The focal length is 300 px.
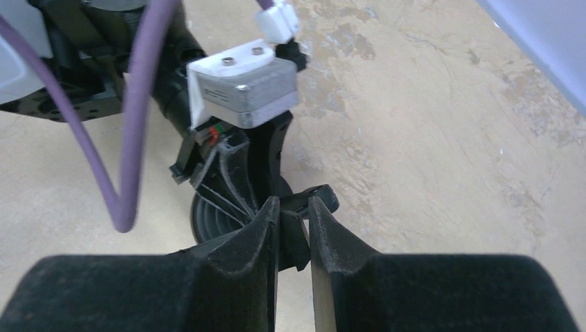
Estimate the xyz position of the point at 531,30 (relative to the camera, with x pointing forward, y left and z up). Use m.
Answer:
(0.435, -0.341, 0.207)

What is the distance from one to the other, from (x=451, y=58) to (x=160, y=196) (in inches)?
16.17

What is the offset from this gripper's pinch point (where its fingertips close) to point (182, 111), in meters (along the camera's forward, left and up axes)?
(0.071, 0.084, 0.059)

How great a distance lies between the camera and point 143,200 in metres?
0.317

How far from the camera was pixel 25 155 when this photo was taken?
30.0 centimetres

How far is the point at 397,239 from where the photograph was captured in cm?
36.7

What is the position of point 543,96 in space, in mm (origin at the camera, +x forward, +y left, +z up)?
(432, -357, 109)

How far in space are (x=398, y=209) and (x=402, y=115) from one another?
0.119m

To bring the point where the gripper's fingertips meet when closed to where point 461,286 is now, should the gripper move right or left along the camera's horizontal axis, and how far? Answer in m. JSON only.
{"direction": "right", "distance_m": 0.019}

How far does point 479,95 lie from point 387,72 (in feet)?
0.456

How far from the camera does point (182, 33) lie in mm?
209

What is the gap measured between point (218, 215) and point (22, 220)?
7.79 inches

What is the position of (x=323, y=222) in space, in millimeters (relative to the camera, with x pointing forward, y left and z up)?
(105, -9, -18)

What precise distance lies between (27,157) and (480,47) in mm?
568

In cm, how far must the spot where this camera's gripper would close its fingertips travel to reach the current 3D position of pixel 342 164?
22.1

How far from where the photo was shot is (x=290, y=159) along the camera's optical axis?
1.152 feet

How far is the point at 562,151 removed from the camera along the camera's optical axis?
1.406 feet

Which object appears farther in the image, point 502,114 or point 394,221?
point 502,114

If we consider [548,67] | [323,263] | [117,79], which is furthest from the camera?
[548,67]

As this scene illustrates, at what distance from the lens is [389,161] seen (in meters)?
0.375

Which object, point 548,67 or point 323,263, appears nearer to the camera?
point 323,263

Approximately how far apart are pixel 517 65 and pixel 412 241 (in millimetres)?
304

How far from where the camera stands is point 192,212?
0.975 ft

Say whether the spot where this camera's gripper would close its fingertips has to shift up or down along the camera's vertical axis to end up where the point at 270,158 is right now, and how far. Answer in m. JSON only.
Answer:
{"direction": "up", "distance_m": 0.025}

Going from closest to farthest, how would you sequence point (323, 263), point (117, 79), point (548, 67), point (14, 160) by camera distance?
point (323, 263), point (117, 79), point (14, 160), point (548, 67)

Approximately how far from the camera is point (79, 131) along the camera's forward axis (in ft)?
0.621
